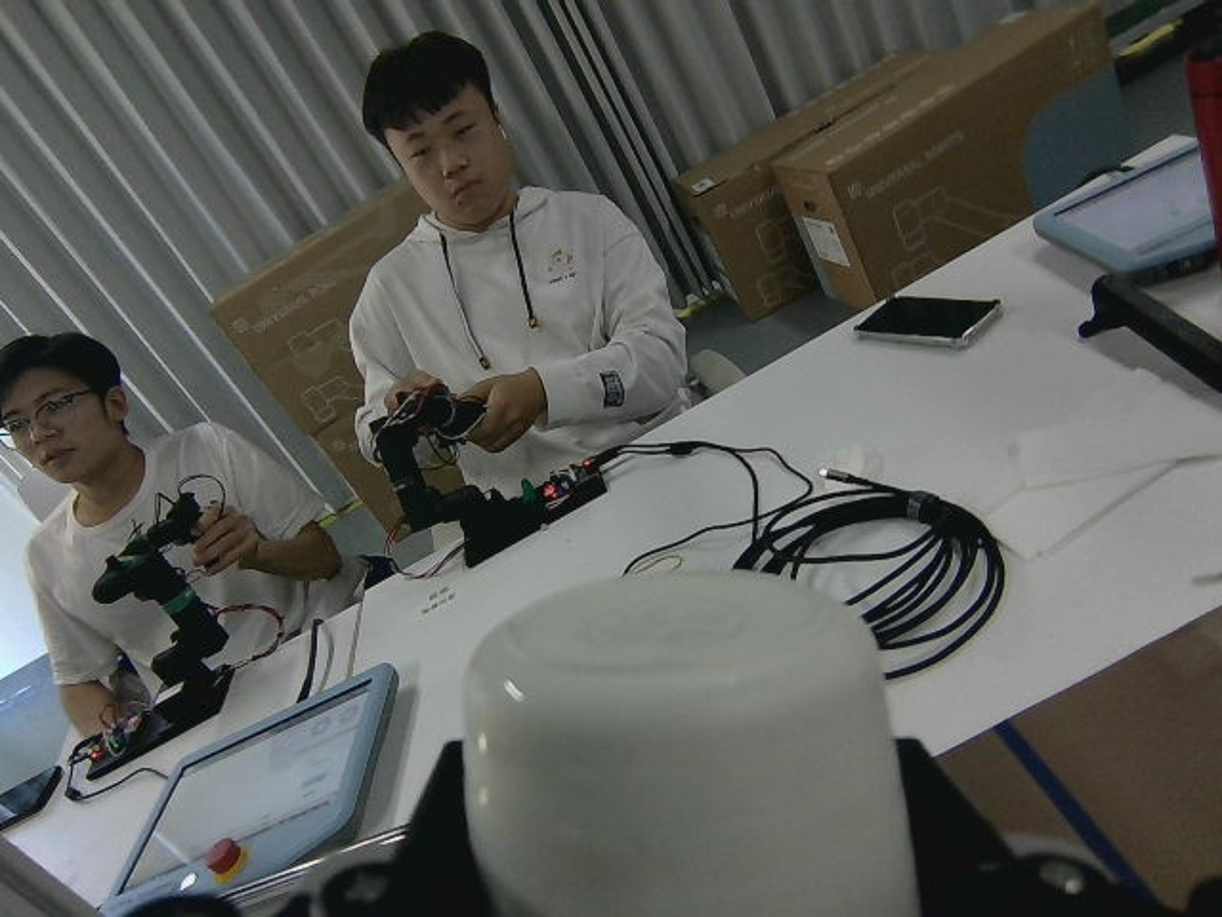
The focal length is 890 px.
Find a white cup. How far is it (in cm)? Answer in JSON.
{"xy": [680, 746], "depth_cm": 10.2}
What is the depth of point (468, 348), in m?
1.49
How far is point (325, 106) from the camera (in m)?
2.90
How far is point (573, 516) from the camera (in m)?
1.07
